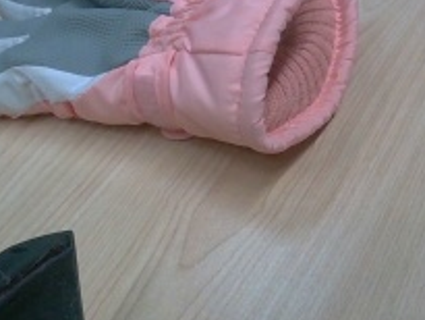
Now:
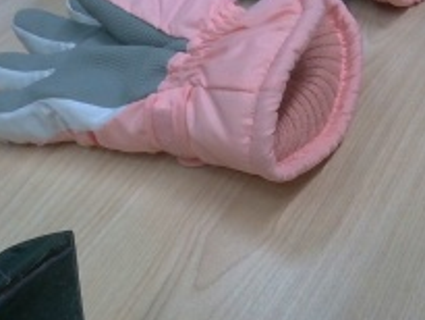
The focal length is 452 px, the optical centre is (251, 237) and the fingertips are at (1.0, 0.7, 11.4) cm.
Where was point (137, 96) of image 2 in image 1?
[117, 62]
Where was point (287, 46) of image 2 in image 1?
[278, 5]
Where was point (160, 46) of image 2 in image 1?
[142, 9]
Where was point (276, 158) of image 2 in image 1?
[266, 128]
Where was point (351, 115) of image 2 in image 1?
[345, 84]
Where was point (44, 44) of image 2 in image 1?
[18, 9]
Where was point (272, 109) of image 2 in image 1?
[262, 73]
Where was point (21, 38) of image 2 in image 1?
out of view
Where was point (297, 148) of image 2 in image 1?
[288, 118]
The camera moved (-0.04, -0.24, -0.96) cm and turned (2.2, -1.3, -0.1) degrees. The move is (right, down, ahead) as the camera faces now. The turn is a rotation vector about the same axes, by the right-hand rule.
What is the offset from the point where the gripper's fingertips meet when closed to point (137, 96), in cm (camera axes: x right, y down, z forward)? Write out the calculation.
Same point in image 1: (117, 62)
Lens distortion: small
Corrected for the turn = (117, 62) rotated by (-2.2, 1.3, 0.1) degrees = (130, 82)
Parallax in y = 82 - 96 = -14 px
Pixels from centre = 82 - 237 = -155 px
Depth = (focal length × move down - pixels from centre × move ahead) / parallax = (452 × (-0.24) - (-155) × (-0.96)) / (-14) = (-108.48 - 148.8) / (-14) = -257.28 / (-14) = 18.4 cm
Right of the camera = (x - centre x) × depth / focal length = (137 - 251) × 18.4 / 452 = -4.6 cm
Down from the camera = (y - centre y) × depth / focal length = (96 - 237) × 18.4 / 452 = -5.7 cm
From the fingertips = (right, down, depth) - fingertips = (-4.6, -5.7, 18.4) - (1.0, 0.7, 11.4) = (-5.6, -6.4, 7.0) cm
Is that point where the fingertips would close? no
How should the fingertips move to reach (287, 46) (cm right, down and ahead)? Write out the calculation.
Same point in image 1: (278, 5)
Lens distortion: small
Corrected for the turn = (278, 5) rotated by (-2.2, 1.3, 0.1) degrees = (288, 26)
Parallax in y = 26 - 46 = -20 px
Pixels from centre = 26 - 237 = -211 px
Depth = (focal length × move down - pixels from centre × move ahead) / parallax = (452 × (-0.24) - (-211) × (-0.96)) / (-20) = (-108.48 - 202.56) / (-20) = -311.04 / (-20) = 15.6 cm
Right of the camera = (x - centre x) × depth / focal length = (287 - 251) × 15.6 / 452 = 1.2 cm
Down from the camera = (y - centre y) × depth / focal length = (46 - 237) × 15.6 / 452 = -6.6 cm
From the fingertips = (right, down, depth) - fingertips = (1.2, -6.6, 15.6) - (1.0, 0.7, 11.4) = (0.2, -7.3, 4.2) cm
Is that point where the fingertips would close? no
